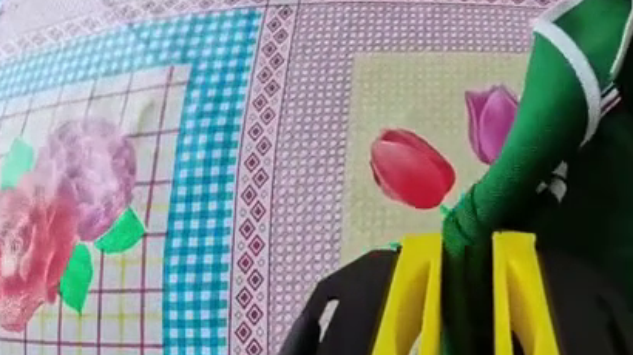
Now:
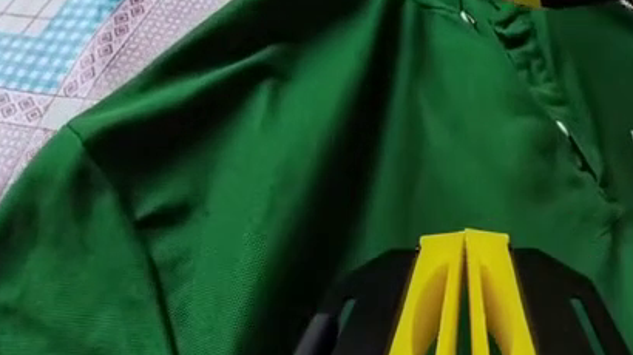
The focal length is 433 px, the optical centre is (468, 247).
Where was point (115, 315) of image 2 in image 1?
out of view
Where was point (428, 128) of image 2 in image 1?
out of view
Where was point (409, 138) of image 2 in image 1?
out of view
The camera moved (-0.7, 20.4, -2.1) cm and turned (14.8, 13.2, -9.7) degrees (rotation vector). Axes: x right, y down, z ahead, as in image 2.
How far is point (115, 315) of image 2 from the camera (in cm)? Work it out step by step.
Match in image 1: out of view, so can't triangulate
Depth by eye ≈ 13.0 cm
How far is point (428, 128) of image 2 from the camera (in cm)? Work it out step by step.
Match in image 1: out of view, so can't triangulate
Depth by eye ≈ 22.4 cm
